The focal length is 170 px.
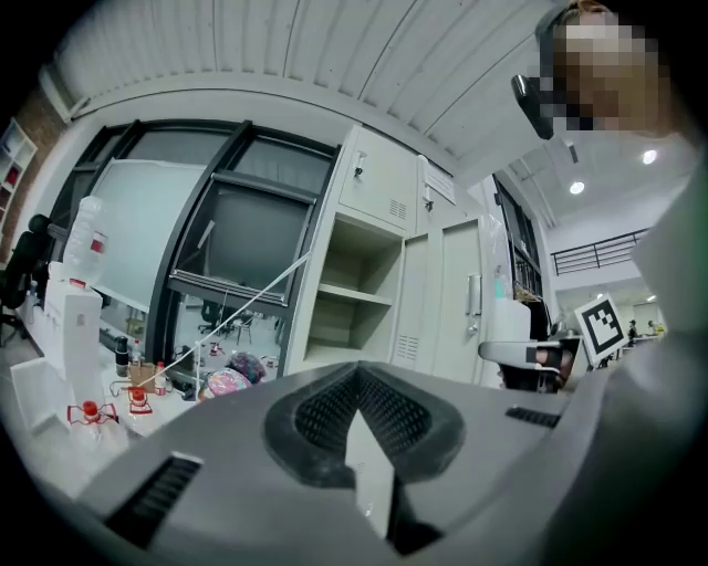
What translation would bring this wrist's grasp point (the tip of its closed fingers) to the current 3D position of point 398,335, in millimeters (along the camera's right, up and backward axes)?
(121, -106, -373)

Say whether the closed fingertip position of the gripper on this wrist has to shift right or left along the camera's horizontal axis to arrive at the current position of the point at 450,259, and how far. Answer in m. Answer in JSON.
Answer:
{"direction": "right", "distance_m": 0.243}

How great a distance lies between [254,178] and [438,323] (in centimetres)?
147.7

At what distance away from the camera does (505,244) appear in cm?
105.2

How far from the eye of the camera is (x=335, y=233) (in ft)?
2.033

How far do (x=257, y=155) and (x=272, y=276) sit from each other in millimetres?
1231

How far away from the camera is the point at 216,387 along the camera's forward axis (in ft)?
2.174

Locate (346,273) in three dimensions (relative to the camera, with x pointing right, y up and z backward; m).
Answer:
(-0.049, 0.050, -0.893)

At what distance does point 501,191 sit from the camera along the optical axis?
309.8cm

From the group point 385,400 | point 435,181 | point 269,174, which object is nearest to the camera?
point 385,400

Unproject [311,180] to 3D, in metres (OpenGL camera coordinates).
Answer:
(-0.410, 0.946, -1.374)

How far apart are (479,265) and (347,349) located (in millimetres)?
543

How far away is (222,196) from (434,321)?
1606 millimetres

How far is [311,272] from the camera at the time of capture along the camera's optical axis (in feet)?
1.375

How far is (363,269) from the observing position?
2.917 ft

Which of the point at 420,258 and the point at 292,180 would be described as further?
the point at 292,180

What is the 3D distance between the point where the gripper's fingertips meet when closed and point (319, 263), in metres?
0.351

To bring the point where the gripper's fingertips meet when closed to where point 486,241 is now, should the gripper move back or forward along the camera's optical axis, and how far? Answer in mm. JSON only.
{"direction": "forward", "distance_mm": 223}

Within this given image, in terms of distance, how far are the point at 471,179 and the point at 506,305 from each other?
159.0 cm

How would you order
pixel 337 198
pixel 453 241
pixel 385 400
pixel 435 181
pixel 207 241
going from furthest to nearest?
pixel 207 241 > pixel 435 181 > pixel 337 198 > pixel 453 241 > pixel 385 400

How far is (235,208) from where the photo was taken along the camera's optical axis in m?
1.063

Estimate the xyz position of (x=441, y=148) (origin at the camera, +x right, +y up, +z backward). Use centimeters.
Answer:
(95.6, 149.9, -143.9)

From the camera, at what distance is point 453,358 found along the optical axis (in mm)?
330

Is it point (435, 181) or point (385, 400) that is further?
point (435, 181)

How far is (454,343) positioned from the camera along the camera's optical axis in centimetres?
34.1

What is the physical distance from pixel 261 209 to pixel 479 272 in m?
1.385

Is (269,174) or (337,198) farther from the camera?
(269,174)
